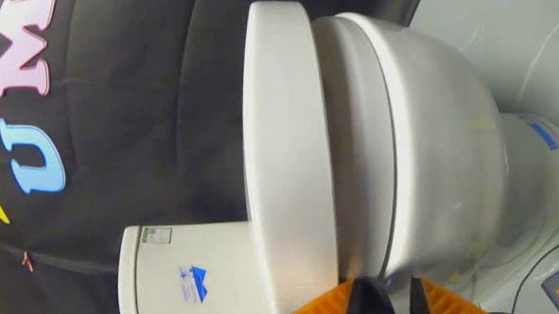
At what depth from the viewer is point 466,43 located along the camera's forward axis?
54.2cm

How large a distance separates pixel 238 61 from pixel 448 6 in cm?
56.3

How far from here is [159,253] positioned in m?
0.53

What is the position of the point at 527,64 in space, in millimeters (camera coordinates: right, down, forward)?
(412, -193, 386)

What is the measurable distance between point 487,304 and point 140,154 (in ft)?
3.31

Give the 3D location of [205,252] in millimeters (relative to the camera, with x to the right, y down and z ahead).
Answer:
(-146, 194, 536)

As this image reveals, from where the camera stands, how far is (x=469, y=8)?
522 mm

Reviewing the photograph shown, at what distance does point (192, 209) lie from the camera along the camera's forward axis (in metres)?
1.12

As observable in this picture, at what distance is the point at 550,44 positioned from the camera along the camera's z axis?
33.3 centimetres

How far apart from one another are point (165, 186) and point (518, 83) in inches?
41.42

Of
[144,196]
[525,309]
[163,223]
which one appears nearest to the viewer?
[525,309]

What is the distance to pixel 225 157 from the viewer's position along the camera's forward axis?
998mm

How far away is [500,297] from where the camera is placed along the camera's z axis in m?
0.39

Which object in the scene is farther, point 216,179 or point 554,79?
point 216,179

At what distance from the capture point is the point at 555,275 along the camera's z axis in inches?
11.30

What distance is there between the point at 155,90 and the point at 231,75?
0.22m

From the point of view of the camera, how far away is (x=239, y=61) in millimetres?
799

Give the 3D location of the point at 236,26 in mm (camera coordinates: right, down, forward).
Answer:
(-134, -373, 735)

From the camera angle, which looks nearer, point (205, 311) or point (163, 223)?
point (205, 311)

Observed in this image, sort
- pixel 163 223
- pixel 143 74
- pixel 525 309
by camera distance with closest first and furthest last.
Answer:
pixel 525 309, pixel 143 74, pixel 163 223

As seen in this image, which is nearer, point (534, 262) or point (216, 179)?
point (534, 262)

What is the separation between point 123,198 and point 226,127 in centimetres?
50.2

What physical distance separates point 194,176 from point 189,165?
0.165ft
